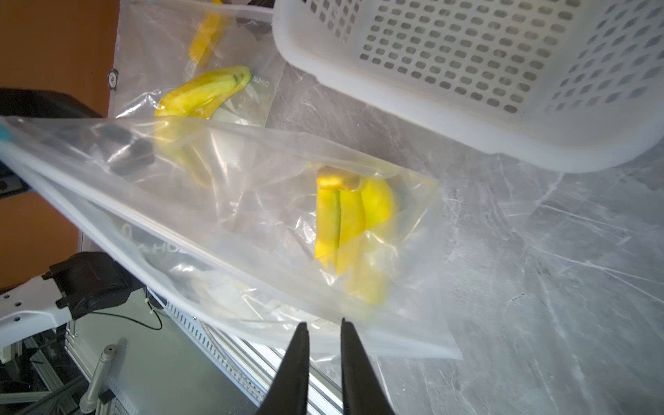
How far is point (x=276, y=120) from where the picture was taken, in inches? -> It's about 13.3 in away.
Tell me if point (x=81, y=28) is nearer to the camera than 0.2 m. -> No
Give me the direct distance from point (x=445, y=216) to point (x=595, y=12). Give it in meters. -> Roughly 0.196 m.
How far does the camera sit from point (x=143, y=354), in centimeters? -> The depth is 55.7 cm.
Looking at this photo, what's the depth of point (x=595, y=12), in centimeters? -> The camera is 19.2 cm from point (x=595, y=12).
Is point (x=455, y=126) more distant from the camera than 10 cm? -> Yes
